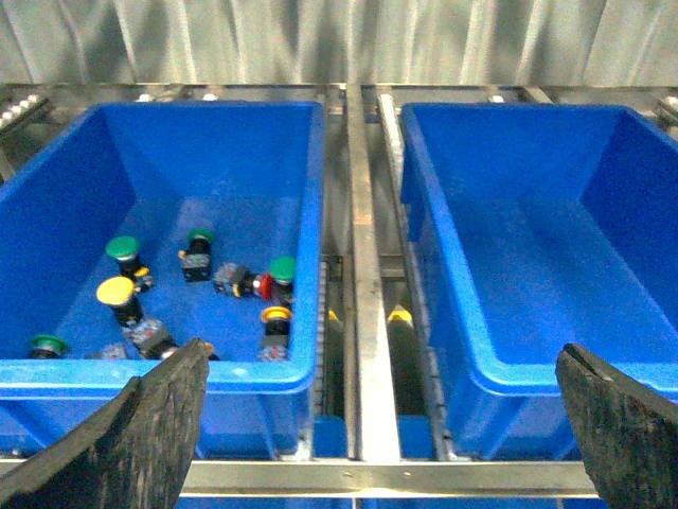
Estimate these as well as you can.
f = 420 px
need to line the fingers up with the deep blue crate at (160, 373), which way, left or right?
Left
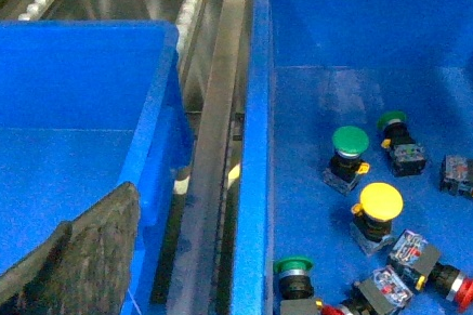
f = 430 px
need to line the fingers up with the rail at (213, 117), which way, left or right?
Left
